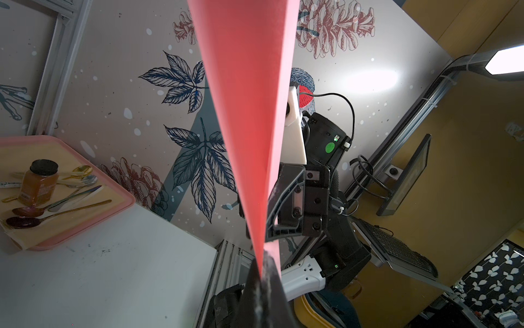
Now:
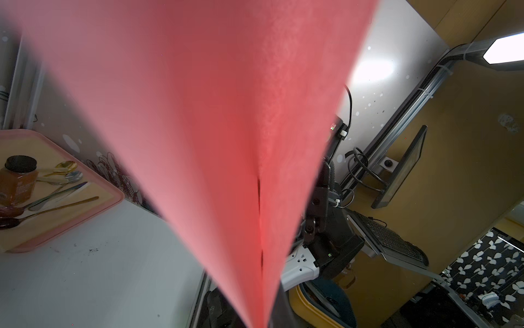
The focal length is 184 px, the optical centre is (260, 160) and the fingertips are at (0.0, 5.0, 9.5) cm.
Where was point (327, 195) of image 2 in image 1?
[329, 197]
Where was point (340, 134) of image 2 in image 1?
[344, 145]
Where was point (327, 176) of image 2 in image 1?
[329, 180]
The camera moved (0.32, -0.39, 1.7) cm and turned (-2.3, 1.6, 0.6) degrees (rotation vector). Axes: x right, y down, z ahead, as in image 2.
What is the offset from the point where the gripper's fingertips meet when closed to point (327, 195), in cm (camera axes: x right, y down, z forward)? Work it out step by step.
In image 1: (329, 197)
Lens distortion: small
Corrected for the turn = (329, 197) rotated by (2.3, -1.6, -0.6) degrees = (323, 188)
Parallax in y = 188 - 195 = -7 px, too small to triangulate
Depth ≈ 16.8 cm
Right of the camera ≈ 6.1 cm
Down from the camera ≈ 3.0 cm
Offset = (right, down, depth) - fingertips = (6.1, 3.0, 16.8) - (0.0, 5.0, 9.5) = (6.1, -2.0, 7.3) cm
Is that point where the fingertips would close? no
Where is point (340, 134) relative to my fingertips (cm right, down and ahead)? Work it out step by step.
In image 1: (344, 145)
Lens distortion: small
Corrected for the turn = (344, 145) rotated by (2.3, -1.6, -0.6) degrees = (338, 137)
Parallax in y = 137 - 134 = 3 px, too small to triangulate
Depth ≈ 23.8 cm
Right of the camera ≈ 10.3 cm
Down from the camera ≈ -3.1 cm
Offset = (right, down, depth) - fingertips = (10.3, -3.1, 23.8) - (0.0, 5.0, 9.5) = (10.3, -8.1, 14.3) cm
Is that point where the fingertips would close? no
